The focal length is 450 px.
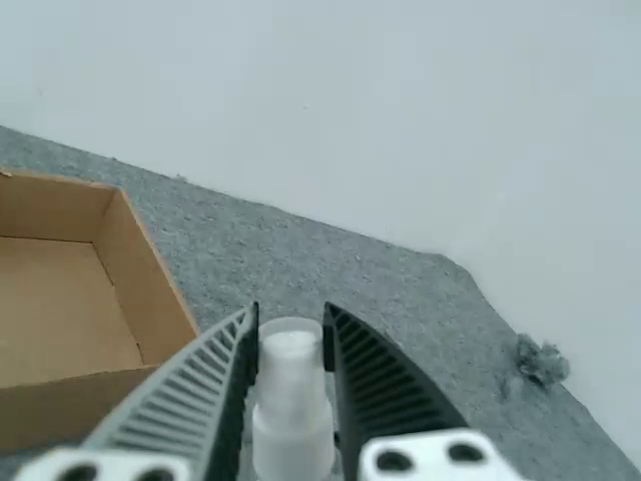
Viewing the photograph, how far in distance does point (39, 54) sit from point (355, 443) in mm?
456

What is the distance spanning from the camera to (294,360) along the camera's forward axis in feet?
0.394

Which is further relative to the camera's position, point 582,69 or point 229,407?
point 582,69

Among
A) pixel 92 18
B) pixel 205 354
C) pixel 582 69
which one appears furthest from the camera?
pixel 582 69

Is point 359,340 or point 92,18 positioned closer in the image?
point 359,340

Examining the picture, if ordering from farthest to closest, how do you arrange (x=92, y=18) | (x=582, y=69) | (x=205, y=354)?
(x=582, y=69), (x=92, y=18), (x=205, y=354)

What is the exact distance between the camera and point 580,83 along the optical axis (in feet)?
2.022

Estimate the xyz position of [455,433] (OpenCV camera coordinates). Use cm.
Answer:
(2.4, 3.2, 7.5)

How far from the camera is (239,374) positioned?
0.335ft

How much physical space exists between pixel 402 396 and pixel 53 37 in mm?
449

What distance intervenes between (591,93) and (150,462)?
72.2 cm

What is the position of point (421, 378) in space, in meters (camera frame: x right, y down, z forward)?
(0.022, 0.028, 0.092)

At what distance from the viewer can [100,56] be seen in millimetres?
423

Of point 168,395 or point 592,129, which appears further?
point 592,129

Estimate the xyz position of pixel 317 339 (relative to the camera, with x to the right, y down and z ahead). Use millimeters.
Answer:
(2, 28, 124)

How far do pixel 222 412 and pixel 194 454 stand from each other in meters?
0.012

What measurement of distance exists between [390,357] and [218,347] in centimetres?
3.9

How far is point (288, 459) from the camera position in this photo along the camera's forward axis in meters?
0.128

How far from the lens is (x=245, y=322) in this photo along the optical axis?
119mm

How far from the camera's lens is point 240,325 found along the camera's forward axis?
11.8 centimetres

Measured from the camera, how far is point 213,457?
7.8cm

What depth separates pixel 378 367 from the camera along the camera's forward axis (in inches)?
3.81

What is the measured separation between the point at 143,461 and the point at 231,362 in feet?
0.107
